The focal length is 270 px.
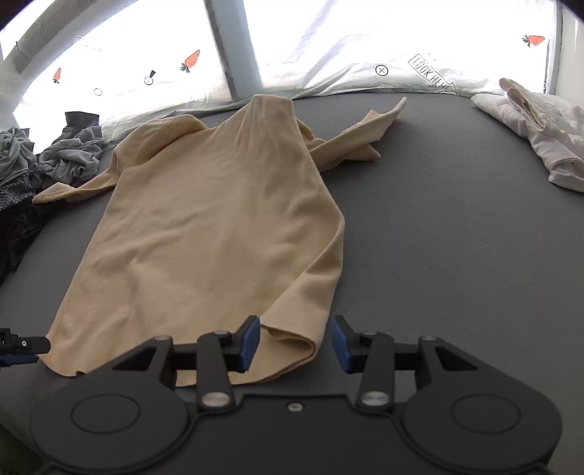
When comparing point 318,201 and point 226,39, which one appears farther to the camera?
point 226,39

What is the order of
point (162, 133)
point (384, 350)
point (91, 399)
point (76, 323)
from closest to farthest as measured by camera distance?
point (91, 399)
point (384, 350)
point (76, 323)
point (162, 133)

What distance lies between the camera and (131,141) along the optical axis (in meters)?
0.398

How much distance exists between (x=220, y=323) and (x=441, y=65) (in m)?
0.676

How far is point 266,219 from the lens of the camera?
0.277 m

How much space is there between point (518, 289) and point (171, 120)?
54.8cm

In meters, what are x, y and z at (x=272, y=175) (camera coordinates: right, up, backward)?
(-0.030, 0.090, -0.305)

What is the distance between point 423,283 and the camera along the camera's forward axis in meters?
0.206

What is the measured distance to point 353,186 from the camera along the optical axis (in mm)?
297

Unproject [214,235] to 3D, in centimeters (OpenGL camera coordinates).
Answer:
(-8.7, 1.8, -27.5)

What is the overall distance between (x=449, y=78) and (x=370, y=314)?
0.609 m

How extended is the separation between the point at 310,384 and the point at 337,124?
396mm

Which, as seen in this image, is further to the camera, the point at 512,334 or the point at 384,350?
the point at 512,334

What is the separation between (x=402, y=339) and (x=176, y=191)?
332 mm

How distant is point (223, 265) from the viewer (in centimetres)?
24.7

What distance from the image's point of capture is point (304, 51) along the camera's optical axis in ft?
1.538

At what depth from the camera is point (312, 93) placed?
51.8 cm

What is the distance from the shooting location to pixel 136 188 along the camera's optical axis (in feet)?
1.209

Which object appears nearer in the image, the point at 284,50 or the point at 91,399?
the point at 91,399

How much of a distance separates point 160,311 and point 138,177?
0.889 feet

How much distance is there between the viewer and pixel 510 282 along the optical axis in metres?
0.188

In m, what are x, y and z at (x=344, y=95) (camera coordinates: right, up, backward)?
(0.100, 0.337, -0.506)

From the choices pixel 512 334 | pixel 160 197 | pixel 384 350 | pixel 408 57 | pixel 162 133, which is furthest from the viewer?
pixel 408 57
